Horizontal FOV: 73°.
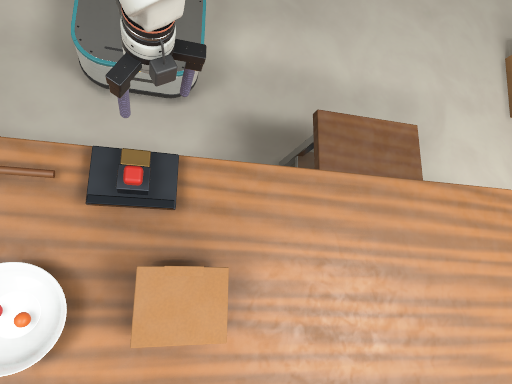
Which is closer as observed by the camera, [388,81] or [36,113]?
[36,113]

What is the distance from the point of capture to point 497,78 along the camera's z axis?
7.674 feet

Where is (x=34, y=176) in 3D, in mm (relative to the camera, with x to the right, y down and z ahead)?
(-426, -30, 669)

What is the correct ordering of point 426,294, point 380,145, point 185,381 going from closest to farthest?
point 185,381
point 426,294
point 380,145

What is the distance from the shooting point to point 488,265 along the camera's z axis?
968 mm

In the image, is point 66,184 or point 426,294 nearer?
point 66,184

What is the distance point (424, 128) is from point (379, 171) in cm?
99.4

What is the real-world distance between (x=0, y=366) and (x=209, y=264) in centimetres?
38.7

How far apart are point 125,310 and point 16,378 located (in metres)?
0.200

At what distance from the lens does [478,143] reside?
84.83 inches

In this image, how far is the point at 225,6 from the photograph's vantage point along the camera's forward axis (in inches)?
71.53

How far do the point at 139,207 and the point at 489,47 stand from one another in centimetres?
269.8

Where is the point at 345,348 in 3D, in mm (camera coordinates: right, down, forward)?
(204, 356, 791)

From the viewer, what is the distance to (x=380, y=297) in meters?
0.846

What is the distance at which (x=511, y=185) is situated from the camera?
2.162 metres

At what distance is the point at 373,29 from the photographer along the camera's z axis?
2096 millimetres

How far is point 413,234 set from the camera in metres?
0.915

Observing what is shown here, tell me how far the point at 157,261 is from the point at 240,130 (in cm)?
108.1

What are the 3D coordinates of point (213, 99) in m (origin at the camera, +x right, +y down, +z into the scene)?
(-0.206, -0.447, 1.683)

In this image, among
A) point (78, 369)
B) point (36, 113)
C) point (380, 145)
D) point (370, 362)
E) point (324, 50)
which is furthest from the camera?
point (324, 50)

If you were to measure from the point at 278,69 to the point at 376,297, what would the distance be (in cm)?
134.9

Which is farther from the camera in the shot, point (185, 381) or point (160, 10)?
point (185, 381)

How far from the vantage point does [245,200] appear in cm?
79.6
